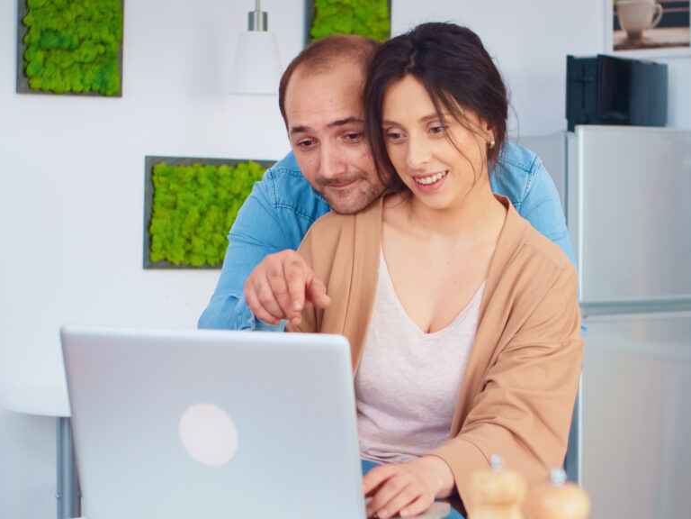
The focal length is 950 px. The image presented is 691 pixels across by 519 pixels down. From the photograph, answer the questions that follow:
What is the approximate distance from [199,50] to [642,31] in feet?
5.35

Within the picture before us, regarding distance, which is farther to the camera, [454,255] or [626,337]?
[626,337]

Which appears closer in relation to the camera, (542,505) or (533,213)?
(542,505)

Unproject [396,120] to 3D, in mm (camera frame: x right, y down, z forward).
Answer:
(64, -174, 1186)

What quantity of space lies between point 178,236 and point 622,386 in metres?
1.47

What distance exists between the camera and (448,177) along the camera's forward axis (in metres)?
1.19

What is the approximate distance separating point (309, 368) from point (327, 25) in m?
2.57

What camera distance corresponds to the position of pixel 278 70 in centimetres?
296

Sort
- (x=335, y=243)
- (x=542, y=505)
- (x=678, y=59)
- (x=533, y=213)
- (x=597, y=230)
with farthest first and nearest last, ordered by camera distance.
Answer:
(x=678, y=59) > (x=597, y=230) > (x=533, y=213) > (x=335, y=243) > (x=542, y=505)

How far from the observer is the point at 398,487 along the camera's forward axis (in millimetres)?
889

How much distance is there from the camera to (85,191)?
296cm

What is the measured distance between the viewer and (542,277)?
1.16 m

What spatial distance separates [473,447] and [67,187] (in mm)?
2211

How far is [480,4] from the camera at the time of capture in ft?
11.2

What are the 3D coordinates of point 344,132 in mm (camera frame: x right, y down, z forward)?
(-2, -178, 1334)

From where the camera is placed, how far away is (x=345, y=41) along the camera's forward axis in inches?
54.1

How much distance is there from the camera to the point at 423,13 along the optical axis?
335 cm

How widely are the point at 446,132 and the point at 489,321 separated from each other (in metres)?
0.24

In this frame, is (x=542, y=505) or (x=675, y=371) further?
(x=675, y=371)

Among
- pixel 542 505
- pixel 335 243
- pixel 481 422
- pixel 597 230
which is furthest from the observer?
pixel 597 230

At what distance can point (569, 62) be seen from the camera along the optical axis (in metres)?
3.15

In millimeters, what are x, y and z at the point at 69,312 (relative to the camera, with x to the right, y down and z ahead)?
(-860, 164, 2955)

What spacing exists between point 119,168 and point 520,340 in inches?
83.2
